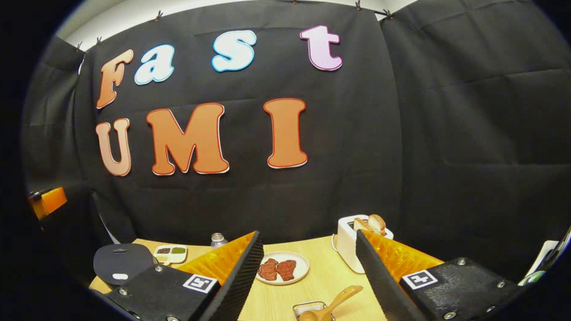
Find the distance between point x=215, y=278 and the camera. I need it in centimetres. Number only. 8.1
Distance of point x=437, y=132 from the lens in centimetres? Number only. 60.6
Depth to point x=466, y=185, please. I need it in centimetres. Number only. 48.0
